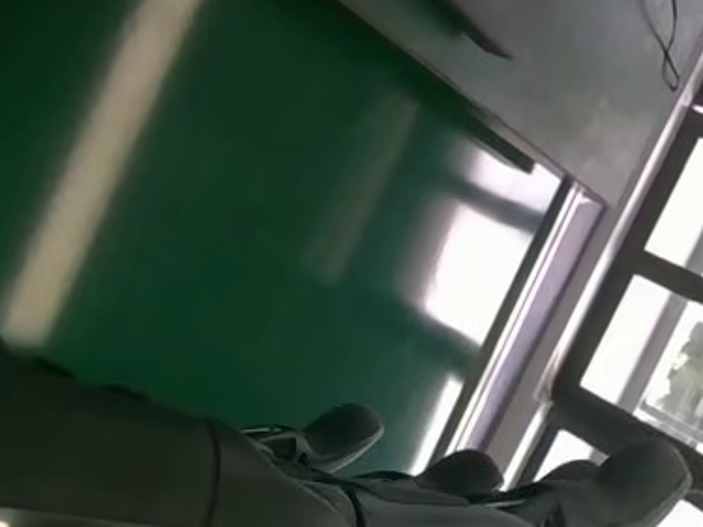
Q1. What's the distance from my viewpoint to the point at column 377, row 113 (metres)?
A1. 0.475 m

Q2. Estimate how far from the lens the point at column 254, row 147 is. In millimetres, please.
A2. 415 mm

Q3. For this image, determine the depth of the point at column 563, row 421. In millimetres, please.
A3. 2413 mm

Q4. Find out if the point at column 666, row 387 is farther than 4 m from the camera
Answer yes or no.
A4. no

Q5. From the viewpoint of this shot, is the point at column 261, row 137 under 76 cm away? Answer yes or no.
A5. yes

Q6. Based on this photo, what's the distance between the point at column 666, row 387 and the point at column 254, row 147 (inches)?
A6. 83.6 in

